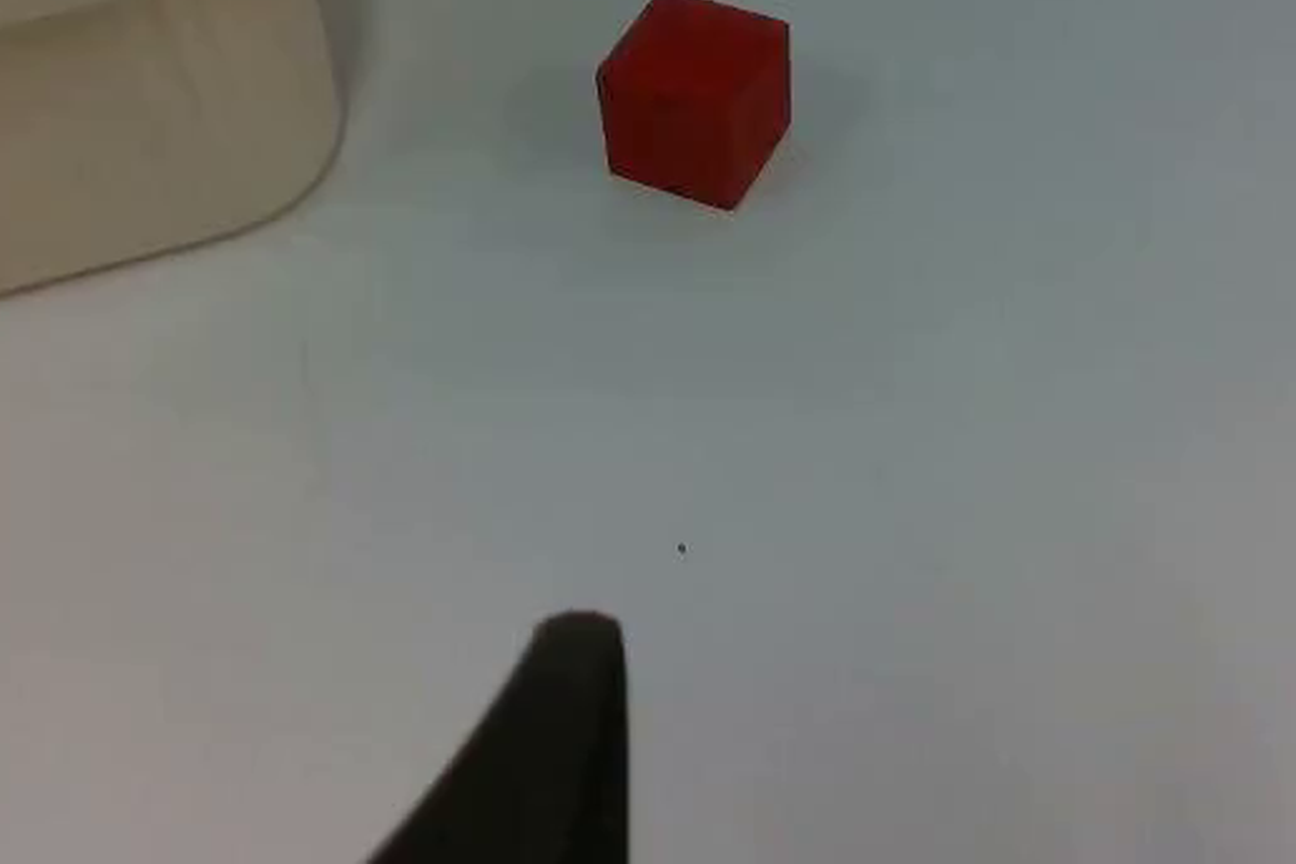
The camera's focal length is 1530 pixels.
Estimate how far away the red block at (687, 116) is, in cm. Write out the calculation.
True size ≈ 6.6 cm
Edge pixels: (664, 190), (722, 6)
Apparent size = √((722 − 664)² + (190 − 6)²) = 193 px
Depth = focal length × true size / apparent size = 1530 × 6.6 / 193 = 52.3 cm
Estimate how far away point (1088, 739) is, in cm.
39.3
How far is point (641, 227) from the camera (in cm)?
52.4
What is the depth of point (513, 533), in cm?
44.6
